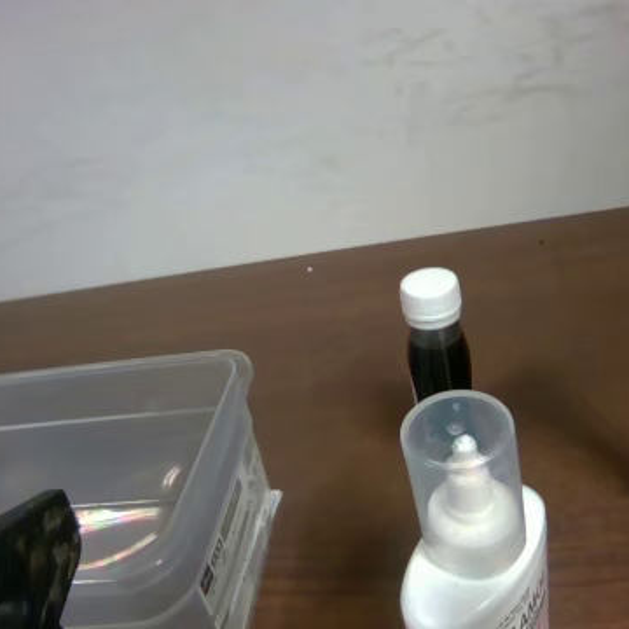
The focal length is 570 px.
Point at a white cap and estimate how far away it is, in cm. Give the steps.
Location: (430, 285)
Edge pixels: (400, 298), (460, 298)
Size in pixels = 460 − 400 = 60 px
Actual size ≈ 3.0 cm
Distance = focal length × actual size / size in pixels = 570 × 3.0 / 60 = 28.5 cm
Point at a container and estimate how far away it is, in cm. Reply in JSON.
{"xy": [128, 434], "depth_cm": 32.1}
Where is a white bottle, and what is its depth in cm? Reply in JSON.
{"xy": [477, 579], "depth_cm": 16.3}
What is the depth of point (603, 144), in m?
0.576
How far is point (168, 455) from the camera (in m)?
0.325
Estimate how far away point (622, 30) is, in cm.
52.7
